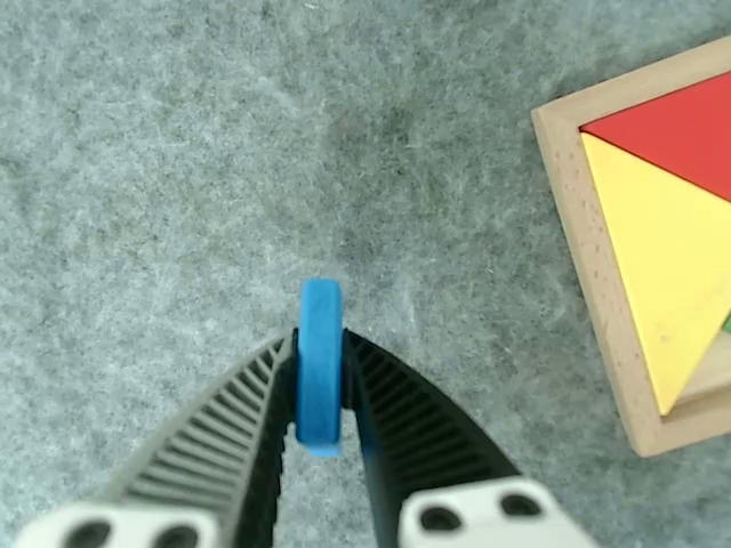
Less than 50 mm between the lens and the spot at (166, 465)?
[A] Yes
[B] No
B
From this vantage point, how far off is the spot at (544, 400)?
[A] 166 mm
[B] 260 mm
A
Tell me how far into the scene the spot at (695, 32) sits, measured from the camera.
[A] 430 mm
[B] 253 mm
[C] 148 mm
C
Distance between the spot at (544, 400) and the spot at (618, 155) please
[A] 675 mm
[B] 77 mm
[C] 328 mm
[D] 159 mm
B
How far is the spot at (618, 155) from me, looking through this camera?
[A] 244 mm
[B] 401 mm
[C] 148 mm
C
